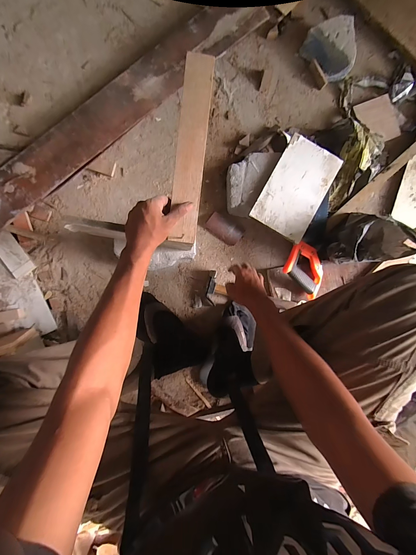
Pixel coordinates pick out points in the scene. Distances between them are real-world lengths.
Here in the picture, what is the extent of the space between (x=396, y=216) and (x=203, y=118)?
24.77 inches

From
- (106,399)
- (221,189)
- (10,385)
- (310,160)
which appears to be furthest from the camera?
(221,189)

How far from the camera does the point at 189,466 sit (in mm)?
372

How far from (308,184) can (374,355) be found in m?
0.448

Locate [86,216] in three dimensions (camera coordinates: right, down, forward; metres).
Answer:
(-0.330, -0.166, 0.690)

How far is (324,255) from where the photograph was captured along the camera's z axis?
0.706 metres

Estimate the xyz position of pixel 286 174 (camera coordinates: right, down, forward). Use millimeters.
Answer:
(200, -263, 650)

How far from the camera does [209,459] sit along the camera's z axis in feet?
1.237

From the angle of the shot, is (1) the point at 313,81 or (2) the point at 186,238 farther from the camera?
(1) the point at 313,81

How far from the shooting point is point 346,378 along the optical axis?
0.393 meters

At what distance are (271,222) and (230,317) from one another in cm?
27.1

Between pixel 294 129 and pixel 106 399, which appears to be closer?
pixel 106 399

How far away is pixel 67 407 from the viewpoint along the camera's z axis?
0.856ft

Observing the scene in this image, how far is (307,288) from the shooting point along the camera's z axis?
0.692m

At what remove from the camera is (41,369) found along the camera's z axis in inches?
17.19

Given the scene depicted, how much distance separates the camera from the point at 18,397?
383 mm

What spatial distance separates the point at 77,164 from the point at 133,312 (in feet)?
1.570

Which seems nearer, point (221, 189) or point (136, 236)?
point (136, 236)

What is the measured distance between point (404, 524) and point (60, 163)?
837 millimetres

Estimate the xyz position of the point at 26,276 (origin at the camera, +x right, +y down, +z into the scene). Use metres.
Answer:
(-0.475, -0.002, 0.664)

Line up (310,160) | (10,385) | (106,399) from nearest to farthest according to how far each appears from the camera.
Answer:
1. (106,399)
2. (10,385)
3. (310,160)

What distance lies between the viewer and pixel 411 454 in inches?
23.42

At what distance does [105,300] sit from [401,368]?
1.438 feet
